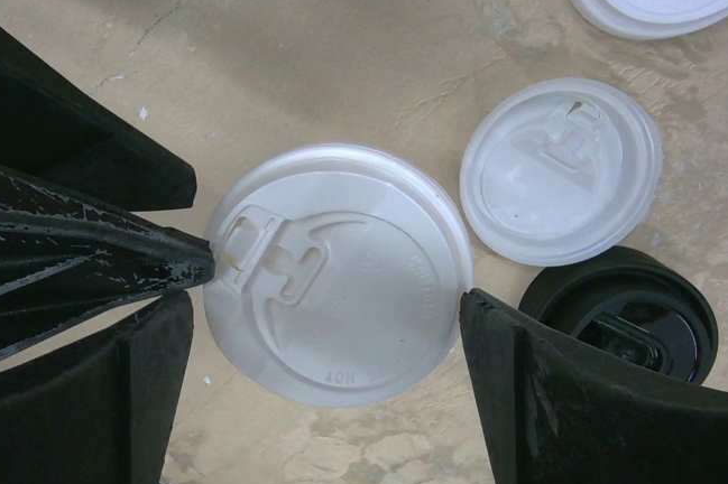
**If the picture were gradually cropped from its left side, which of the black lid at 614,300 or the white lid at 337,233 would survive longer?**
the black lid

**Rotating the image by a full turn, which half holds the black lid at 614,300, left or right?**
right

**By the rule that equal-sized things look smaller with distance, which of two equal-sized objects at these positions would seem largest, the black lid at 614,300 or the white lid at 337,233?**
the white lid

